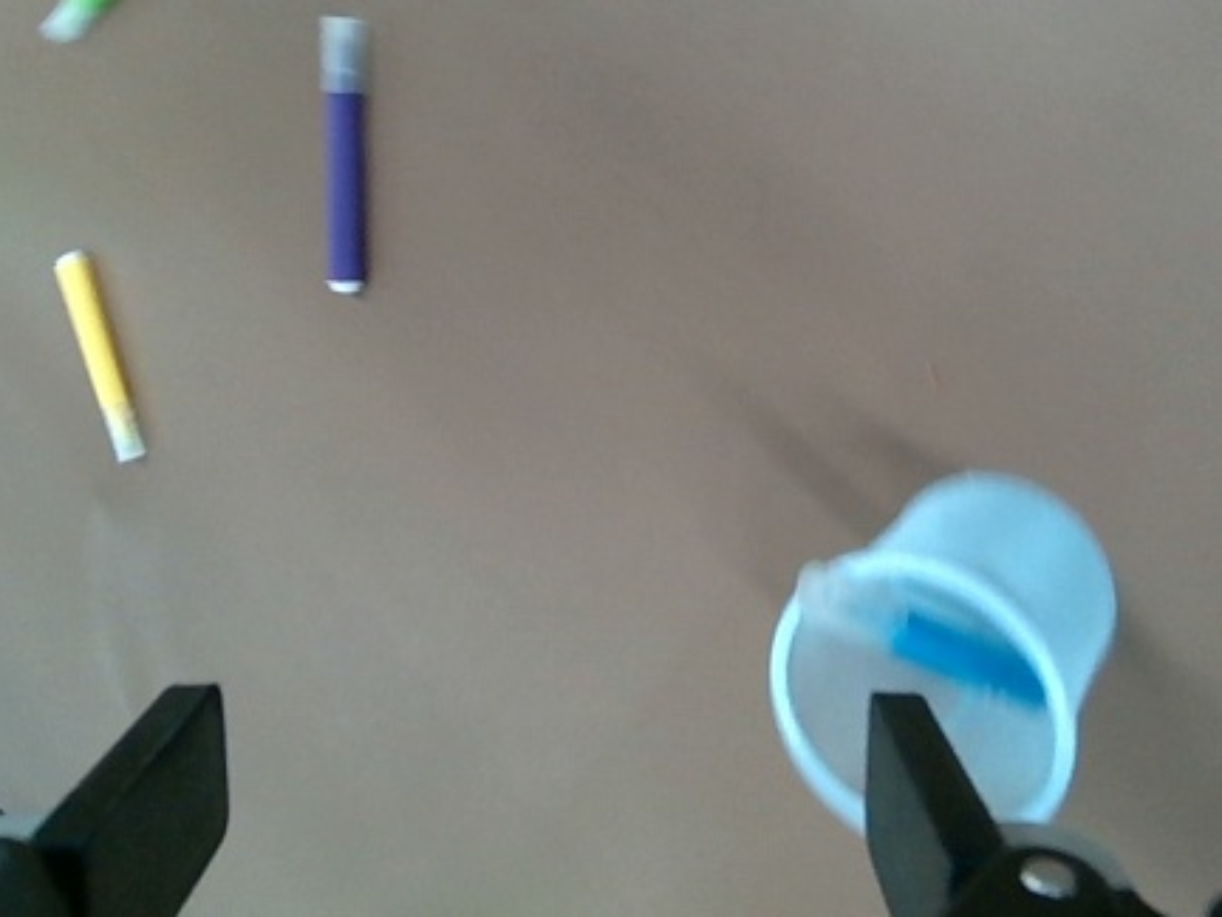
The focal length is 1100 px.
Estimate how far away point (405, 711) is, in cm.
57.4
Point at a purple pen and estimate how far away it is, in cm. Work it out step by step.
Location: (343, 32)
Edge pixels: (343, 18), (343, 292)
Size in pixels = 292 − 18 = 274 px
Actual size ≈ 13.1 cm
Distance = focal length × actual size / size in pixels = 1100 × 13.1 / 274 = 52.6 cm
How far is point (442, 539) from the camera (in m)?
0.539
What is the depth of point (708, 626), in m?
0.461
